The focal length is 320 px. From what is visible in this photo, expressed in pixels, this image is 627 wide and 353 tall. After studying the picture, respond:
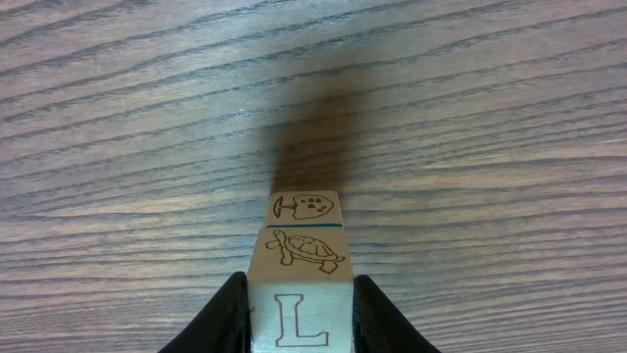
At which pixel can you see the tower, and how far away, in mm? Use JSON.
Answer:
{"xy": [305, 244], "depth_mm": 104}

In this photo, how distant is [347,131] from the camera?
0.134 m

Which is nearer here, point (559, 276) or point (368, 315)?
point (368, 315)

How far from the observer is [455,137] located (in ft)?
0.444

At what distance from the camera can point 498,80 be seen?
127 millimetres

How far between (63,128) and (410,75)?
0.146m

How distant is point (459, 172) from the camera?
14.1 centimetres

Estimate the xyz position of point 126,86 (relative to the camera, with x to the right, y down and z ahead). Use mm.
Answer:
(-74, -35, 127)

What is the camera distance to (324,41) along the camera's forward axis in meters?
0.122

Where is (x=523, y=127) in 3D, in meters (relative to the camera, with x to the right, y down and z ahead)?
(0.091, -0.020, 0.134)

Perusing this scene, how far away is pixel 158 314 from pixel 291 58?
146mm

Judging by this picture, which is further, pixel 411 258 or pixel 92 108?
pixel 411 258

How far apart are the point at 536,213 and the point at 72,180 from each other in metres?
0.213

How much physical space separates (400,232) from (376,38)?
0.087 metres

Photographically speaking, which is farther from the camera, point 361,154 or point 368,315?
point 361,154

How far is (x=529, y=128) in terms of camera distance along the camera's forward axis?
0.440 ft

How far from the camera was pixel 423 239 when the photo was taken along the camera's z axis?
152 millimetres

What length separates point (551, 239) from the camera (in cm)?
15.3
